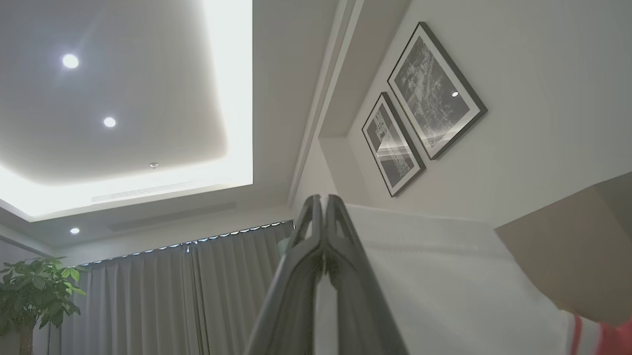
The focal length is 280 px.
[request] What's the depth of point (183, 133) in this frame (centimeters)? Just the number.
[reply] 250.9
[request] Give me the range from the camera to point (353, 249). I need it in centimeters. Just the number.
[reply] 7.7
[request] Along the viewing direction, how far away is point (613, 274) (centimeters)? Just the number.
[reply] 61.9
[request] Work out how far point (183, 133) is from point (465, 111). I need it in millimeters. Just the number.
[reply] 2279
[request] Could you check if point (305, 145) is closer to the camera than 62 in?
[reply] nope
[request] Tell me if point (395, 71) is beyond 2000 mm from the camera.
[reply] nope
